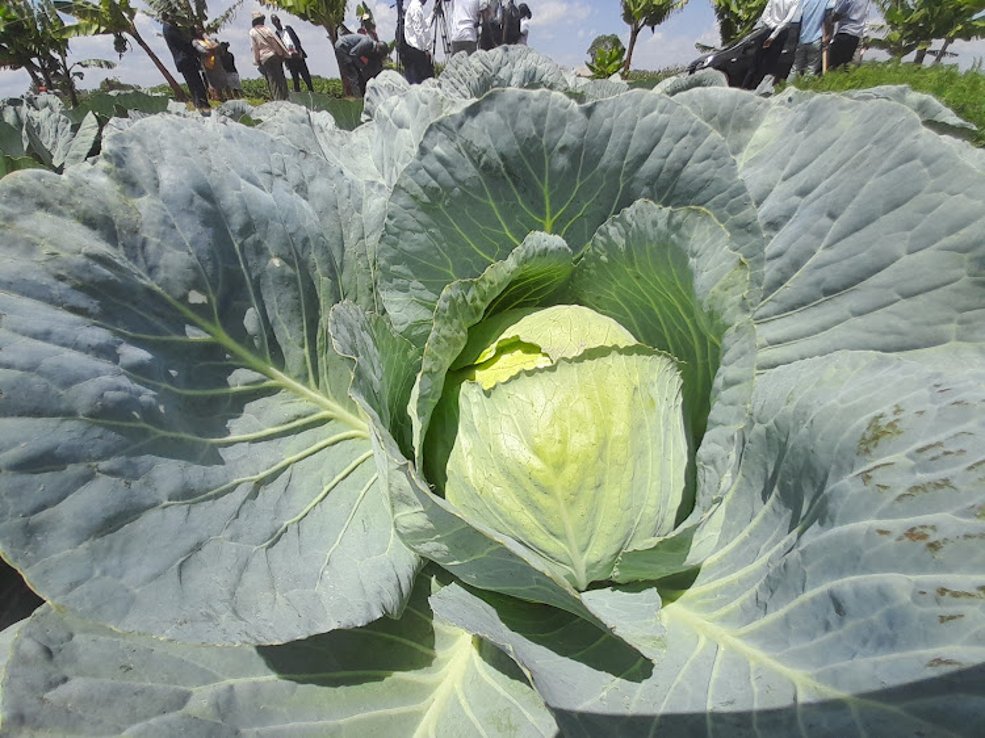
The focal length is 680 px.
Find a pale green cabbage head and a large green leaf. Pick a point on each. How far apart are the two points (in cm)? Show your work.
Pale green cabbage head: pixel (564, 436), depth ≈ 47.6 cm
Large green leaf: pixel (545, 187), depth ≈ 56.7 cm
Difference across the image ≈ 20.0 cm
Depth difference = 56.7 - 47.6 = 9.1 cm
Straight-line distance = sqrt(difference across the image^2 + depth difference^2) = sqrt(20.0^2 + 9.1^2) = 22.0 cm
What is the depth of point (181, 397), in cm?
47.5
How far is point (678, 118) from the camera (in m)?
0.53
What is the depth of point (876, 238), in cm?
54.2
